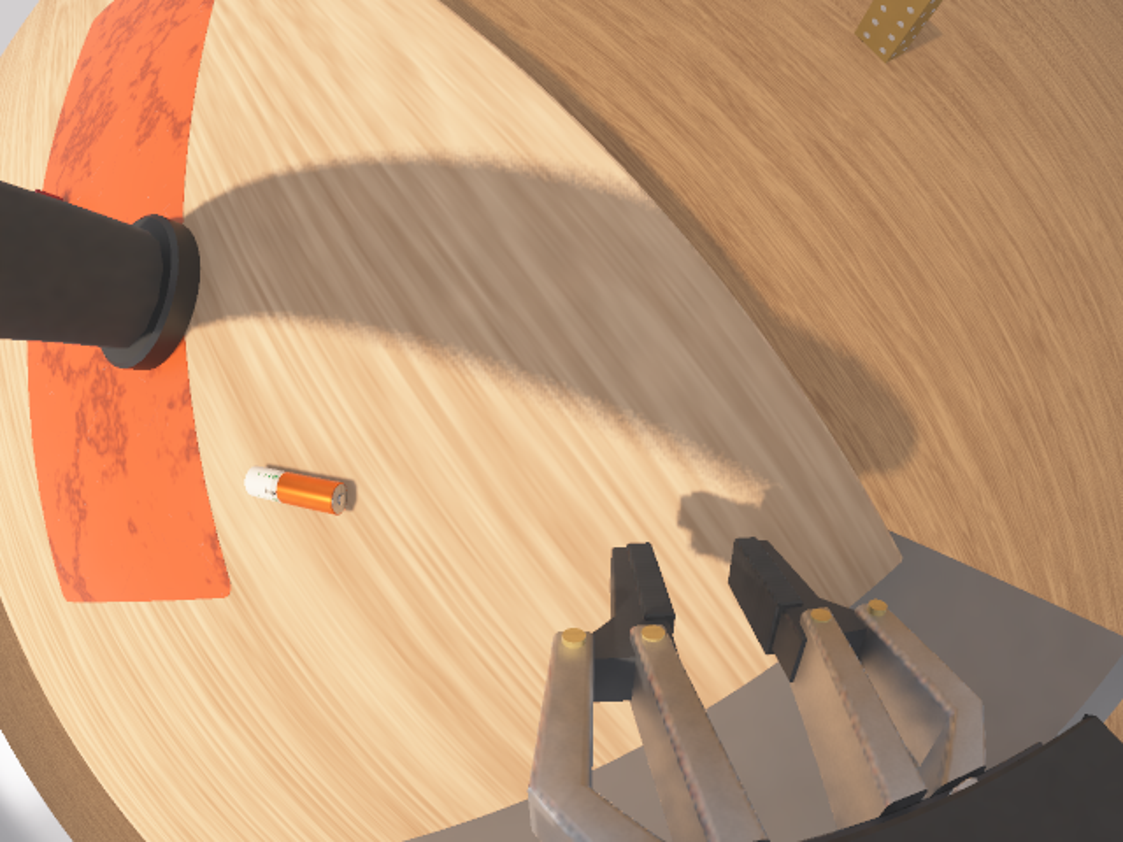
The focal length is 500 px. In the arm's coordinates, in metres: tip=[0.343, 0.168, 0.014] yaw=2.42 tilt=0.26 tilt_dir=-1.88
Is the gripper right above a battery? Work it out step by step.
Battery: at (297, 490)
Spot straight below the gripper: (668, 519)
Offset right in the picture ≈ -0.154 m
Offset up in the picture ≈ 0.010 m
Picture right, in the arm's axes = (cos(yaw), sin(yaw)) = (cos(2.42), sin(2.42)) = (-0.751, 0.661)
Picture up, in the arm's axes = (-sin(yaw), cos(yaw)) = (-0.661, -0.751)
Move = offset right · picture right + offset up · picture up = -0.154 · (-0.751, 0.661) + 0.010 · (-0.661, -0.751) = (0.109, -0.109) m
Target = tip + move = (0.343, 0.168) + (0.109, -0.109) = (0.452, 0.059) m
Distance to move = √(0.109² + (-0.109)²) = 0.154 m
Lined up (within 0.02 m)? 0.154 ≥ 0.02, so no
